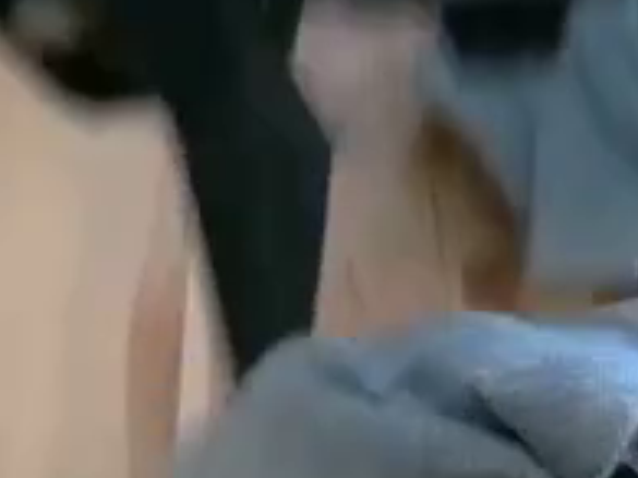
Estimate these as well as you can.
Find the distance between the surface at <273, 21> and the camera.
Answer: 18.3 cm
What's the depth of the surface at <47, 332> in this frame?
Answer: 32.4 cm
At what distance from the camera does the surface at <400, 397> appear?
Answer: 10.3 cm
